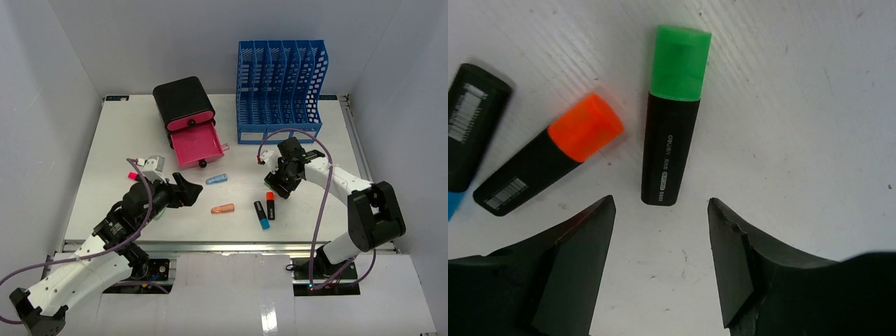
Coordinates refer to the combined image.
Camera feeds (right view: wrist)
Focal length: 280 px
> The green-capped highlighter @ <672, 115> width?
about 2.6 centimetres
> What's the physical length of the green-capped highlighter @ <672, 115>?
about 10.3 centimetres
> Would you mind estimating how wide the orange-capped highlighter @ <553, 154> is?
about 2.6 centimetres
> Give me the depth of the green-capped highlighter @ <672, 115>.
about 14.2 centimetres
